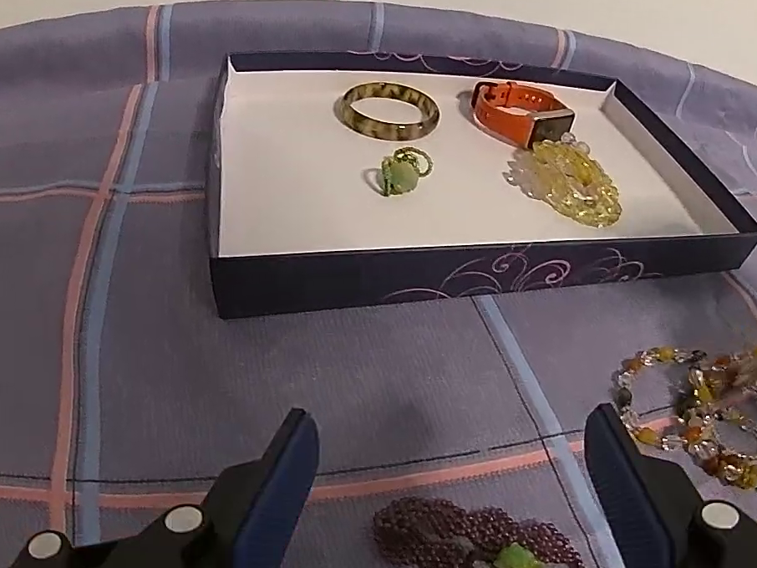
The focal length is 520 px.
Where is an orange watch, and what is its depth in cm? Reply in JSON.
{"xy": [528, 122], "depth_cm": 30.5}
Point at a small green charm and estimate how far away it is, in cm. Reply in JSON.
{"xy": [514, 560], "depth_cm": 13.8}
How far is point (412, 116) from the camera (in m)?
0.317
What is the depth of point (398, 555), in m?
0.138
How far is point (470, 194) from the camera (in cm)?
27.2
